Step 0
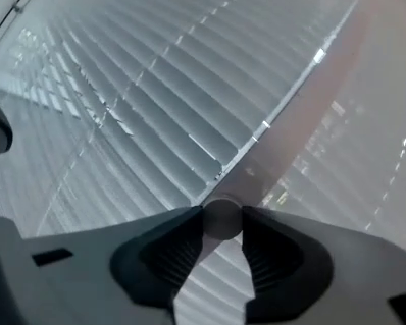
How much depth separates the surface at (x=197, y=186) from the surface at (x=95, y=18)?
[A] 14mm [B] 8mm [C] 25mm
C

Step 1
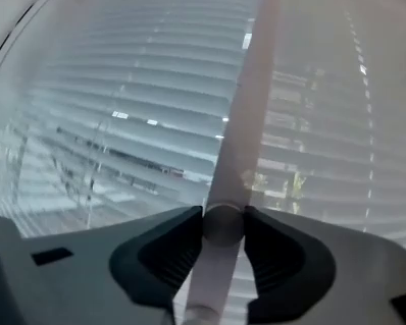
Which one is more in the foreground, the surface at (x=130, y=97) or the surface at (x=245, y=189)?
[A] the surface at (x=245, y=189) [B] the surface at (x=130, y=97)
A

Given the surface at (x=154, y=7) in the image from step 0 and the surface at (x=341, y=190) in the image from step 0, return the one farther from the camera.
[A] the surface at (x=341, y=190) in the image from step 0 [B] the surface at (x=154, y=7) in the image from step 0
B

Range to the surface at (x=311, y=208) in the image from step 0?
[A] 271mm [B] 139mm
B

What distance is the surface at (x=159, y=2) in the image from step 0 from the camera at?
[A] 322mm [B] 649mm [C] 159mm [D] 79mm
C

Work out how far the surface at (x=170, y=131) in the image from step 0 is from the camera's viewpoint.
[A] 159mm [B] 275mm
A

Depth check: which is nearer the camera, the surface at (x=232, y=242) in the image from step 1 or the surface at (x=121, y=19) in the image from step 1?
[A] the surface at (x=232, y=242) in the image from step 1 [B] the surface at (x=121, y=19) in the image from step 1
A

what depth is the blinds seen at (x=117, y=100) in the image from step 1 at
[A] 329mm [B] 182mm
B

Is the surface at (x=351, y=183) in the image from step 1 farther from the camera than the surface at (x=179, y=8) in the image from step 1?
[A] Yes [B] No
B

